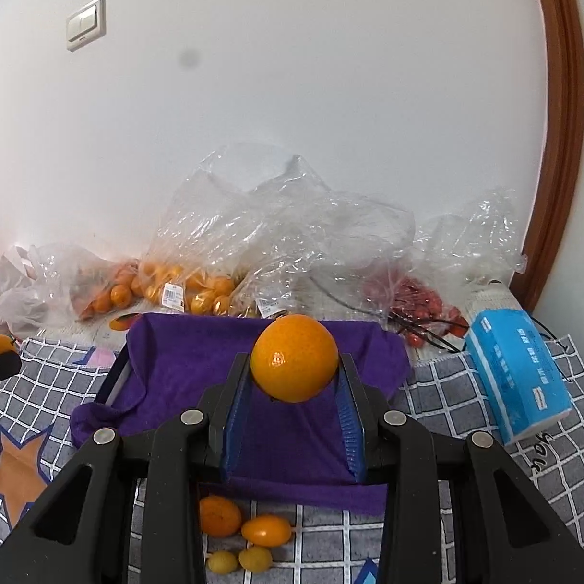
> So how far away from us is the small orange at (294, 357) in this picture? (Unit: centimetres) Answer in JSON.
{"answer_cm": 10.0}
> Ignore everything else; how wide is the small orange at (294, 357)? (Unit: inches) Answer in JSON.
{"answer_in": 1.3}
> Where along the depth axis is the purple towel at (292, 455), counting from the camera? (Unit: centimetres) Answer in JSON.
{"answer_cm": 25.8}
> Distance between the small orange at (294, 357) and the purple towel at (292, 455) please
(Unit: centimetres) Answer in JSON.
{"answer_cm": 21.2}
